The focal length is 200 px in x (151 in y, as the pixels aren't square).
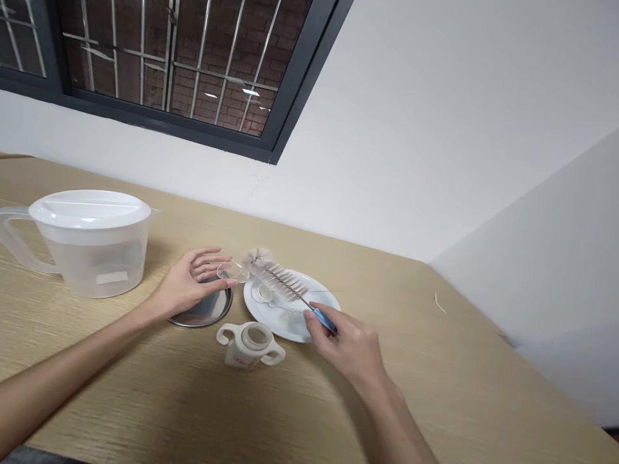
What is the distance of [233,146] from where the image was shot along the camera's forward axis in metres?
0.68

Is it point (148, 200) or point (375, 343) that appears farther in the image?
point (148, 200)

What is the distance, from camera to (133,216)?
22.3cm

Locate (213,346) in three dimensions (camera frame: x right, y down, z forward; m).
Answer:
(-0.149, 0.243, 0.290)

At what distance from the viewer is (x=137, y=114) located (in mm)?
553

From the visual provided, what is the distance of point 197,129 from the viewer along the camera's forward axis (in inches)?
24.30

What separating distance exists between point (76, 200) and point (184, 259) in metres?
0.18

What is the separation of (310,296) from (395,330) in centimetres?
26.8

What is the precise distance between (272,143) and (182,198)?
462 mm

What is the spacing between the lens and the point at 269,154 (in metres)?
0.71

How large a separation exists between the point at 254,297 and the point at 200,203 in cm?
59.6

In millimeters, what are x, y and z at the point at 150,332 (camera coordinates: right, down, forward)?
(-246, 213, 262)

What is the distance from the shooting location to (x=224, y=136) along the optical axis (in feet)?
2.14

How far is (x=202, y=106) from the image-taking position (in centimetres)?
132.0

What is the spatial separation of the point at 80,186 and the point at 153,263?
70.8 cm

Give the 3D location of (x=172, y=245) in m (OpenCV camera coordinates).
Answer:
(-0.376, 0.052, 0.479)

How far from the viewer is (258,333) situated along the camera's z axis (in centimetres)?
26.2

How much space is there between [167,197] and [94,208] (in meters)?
0.61

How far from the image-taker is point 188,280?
0.24 meters
